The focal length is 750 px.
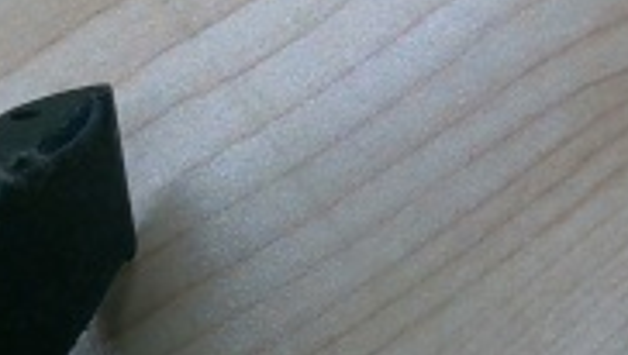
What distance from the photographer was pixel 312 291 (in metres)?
0.10

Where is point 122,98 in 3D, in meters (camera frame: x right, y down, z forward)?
(-0.027, -0.011, 0.110)

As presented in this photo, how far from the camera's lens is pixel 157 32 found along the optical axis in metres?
0.11

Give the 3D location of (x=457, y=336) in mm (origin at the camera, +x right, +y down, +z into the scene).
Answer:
(18, 20, 94)

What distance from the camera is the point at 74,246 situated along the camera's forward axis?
8.1 centimetres

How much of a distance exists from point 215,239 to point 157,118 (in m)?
0.02

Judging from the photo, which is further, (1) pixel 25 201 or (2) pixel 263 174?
(2) pixel 263 174

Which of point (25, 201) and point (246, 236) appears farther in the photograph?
point (246, 236)

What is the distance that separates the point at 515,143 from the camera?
0.332 feet

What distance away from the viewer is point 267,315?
3.83 inches

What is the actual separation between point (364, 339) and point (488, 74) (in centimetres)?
4.1

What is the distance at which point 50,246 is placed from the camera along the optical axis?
77 millimetres

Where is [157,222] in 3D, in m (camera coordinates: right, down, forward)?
(-0.020, 0.006, 0.103)

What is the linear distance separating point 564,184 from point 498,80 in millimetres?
18

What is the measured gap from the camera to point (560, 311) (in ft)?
0.30

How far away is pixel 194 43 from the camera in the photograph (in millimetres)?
112

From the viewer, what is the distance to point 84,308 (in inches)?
3.29

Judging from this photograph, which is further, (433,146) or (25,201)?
(433,146)

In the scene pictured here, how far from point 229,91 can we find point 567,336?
57 millimetres

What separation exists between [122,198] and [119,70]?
0.03 meters
